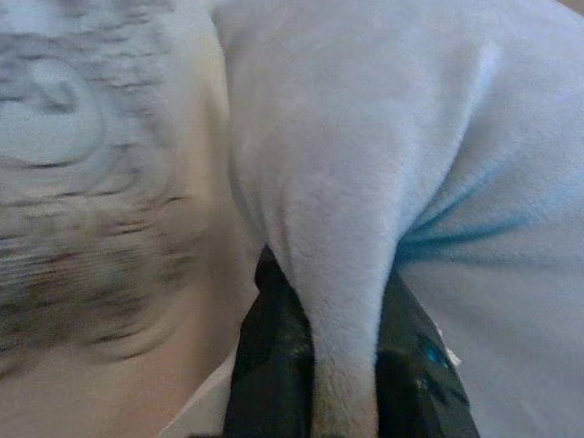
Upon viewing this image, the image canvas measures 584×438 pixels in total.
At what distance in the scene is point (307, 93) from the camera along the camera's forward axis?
0.092m

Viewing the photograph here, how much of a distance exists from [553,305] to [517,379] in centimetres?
1.9

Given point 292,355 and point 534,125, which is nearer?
point 292,355

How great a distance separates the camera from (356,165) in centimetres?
7.0

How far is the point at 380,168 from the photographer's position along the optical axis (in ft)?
0.229

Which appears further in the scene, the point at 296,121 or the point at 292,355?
the point at 296,121

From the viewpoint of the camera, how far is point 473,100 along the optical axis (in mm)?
88

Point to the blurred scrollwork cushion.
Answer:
(83, 182)

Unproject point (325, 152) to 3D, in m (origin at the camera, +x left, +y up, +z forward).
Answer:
(-0.006, 0.013, 0.073)

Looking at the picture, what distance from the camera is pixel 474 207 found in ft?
0.287

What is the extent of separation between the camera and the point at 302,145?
3.00 inches

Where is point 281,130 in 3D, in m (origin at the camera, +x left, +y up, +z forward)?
(0.003, 0.020, 0.083)

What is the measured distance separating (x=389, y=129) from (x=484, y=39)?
0.187 ft

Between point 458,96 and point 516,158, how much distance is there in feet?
0.065

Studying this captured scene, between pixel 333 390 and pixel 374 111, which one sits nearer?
pixel 333 390

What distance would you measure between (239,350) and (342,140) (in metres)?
0.044

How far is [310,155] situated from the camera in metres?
0.074

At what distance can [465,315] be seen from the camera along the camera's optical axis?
9.1 centimetres
